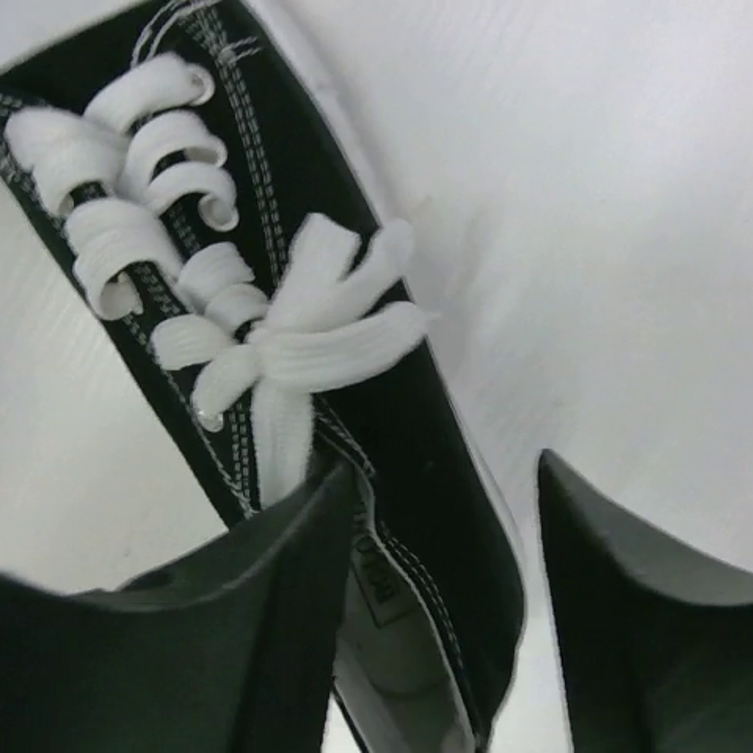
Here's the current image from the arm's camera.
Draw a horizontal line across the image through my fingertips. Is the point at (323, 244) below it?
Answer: Nope
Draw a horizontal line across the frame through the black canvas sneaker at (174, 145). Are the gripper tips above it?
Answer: Nope
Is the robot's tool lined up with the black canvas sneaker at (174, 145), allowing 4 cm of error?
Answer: Nope
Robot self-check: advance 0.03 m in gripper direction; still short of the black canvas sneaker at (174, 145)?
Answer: Yep
